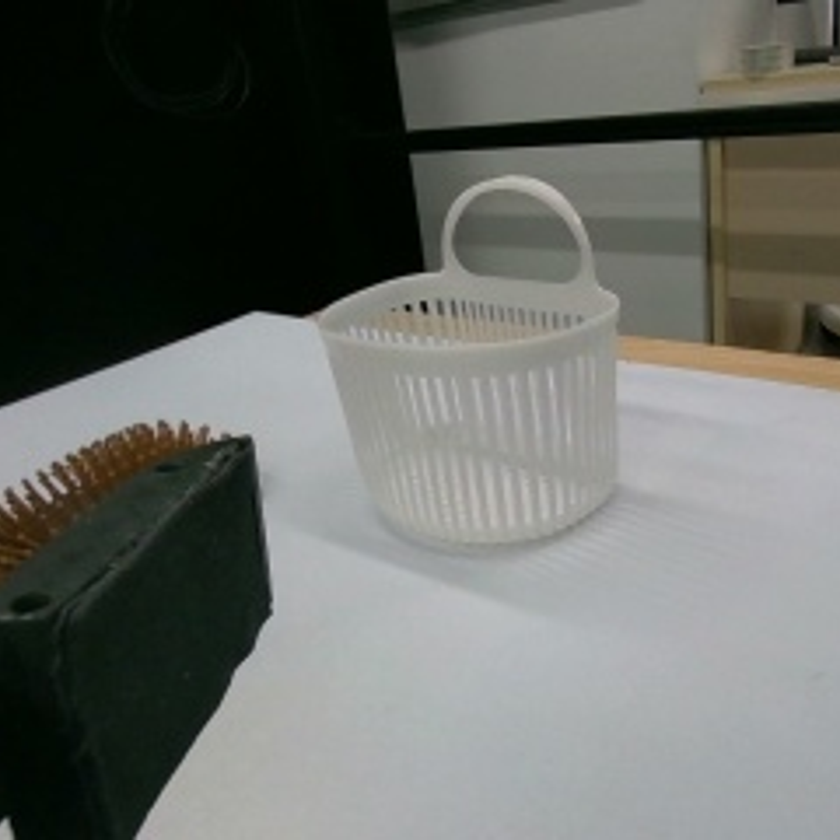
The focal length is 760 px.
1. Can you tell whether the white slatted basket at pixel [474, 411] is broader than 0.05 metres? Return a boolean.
true
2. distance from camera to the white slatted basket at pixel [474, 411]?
29.6 centimetres
